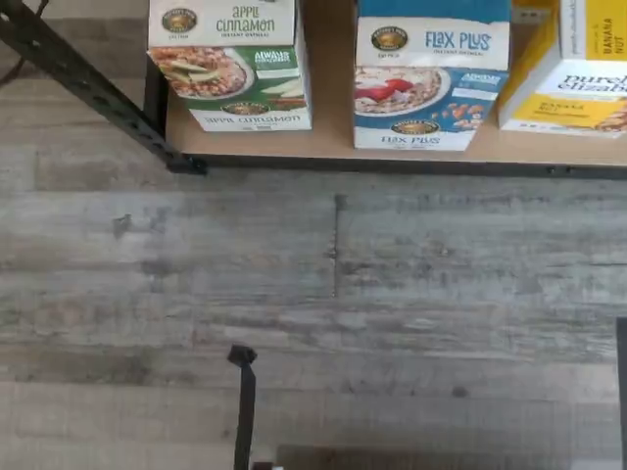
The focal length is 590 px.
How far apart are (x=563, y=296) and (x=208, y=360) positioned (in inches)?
17.61

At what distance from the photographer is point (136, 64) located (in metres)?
0.790

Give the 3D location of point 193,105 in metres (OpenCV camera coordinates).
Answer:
(-0.130, -0.143, 0.602)

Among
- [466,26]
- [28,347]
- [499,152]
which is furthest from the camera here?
[28,347]

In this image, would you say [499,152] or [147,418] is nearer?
[499,152]

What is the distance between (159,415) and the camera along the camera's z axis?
0.747m

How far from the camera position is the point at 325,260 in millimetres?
748

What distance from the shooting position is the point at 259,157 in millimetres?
700

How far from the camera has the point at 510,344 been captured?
2.370 ft

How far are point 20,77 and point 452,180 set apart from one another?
1.947 feet

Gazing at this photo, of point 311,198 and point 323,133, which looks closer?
point 323,133

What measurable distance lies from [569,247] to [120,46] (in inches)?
25.10

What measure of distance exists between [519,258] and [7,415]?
678 millimetres

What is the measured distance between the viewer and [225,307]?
752 millimetres

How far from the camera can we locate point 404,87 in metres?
0.514

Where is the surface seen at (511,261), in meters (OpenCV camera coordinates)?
(0.235, 0.020, 0.732)

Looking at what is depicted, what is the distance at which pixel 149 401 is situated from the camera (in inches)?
29.49

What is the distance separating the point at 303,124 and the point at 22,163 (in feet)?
1.315

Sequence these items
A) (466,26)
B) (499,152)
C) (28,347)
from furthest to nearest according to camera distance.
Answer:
(28,347), (499,152), (466,26)

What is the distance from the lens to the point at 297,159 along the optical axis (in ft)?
2.284

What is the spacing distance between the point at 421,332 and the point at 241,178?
302 mm

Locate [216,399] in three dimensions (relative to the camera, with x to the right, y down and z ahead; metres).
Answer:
(-0.133, 0.193, 0.743)
